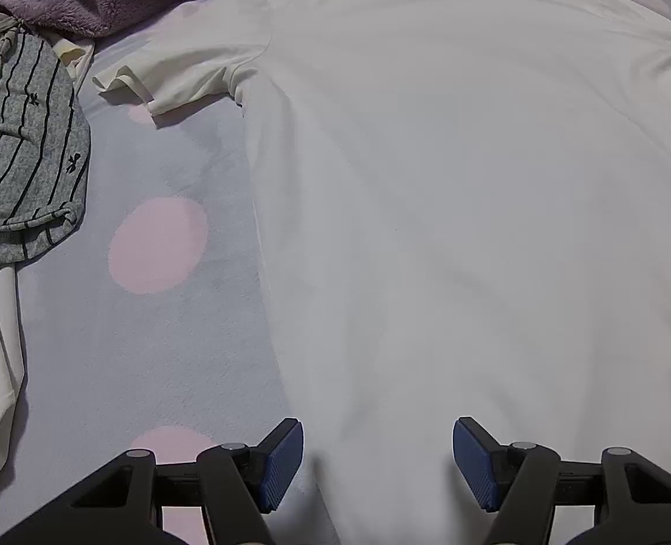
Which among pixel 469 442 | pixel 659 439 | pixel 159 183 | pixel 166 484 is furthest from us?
pixel 159 183

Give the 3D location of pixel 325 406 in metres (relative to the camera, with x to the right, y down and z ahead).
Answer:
(-0.005, 0.066, 0.207)

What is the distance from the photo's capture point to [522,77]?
0.310 meters

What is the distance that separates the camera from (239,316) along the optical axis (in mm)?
235

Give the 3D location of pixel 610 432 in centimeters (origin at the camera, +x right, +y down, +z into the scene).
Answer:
(14.4, 8.2, 18.4)

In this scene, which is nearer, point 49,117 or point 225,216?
point 225,216

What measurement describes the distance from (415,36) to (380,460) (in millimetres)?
342

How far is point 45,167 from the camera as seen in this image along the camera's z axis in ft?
0.969

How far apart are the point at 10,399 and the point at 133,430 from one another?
0.310ft

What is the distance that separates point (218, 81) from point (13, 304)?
22.9 cm

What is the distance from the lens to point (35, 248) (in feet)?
0.888

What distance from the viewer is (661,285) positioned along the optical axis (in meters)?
0.219

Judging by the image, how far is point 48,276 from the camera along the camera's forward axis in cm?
26.4

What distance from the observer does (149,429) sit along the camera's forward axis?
0.691ft

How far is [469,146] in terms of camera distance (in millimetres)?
276

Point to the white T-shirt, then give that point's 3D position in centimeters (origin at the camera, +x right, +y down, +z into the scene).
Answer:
(484,215), at (8.9, -3.6, 25.0)

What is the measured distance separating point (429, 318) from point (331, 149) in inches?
5.25

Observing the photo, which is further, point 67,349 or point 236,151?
point 236,151
